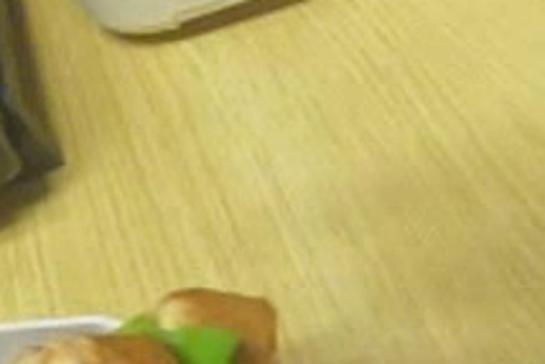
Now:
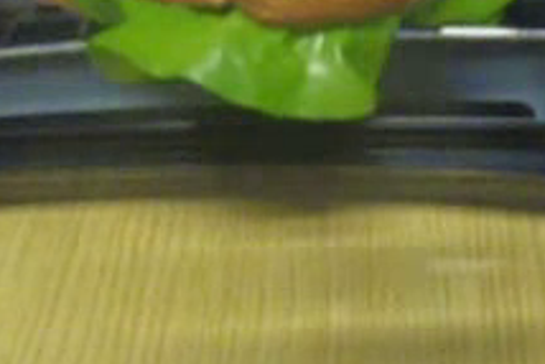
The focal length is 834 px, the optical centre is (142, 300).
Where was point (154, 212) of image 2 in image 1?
out of view
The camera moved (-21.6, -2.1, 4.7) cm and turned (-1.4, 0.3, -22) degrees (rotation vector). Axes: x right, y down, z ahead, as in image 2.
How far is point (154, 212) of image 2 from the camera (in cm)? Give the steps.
In image 1: out of view, so can't triangulate
Estimated depth ≈ 29.4 cm
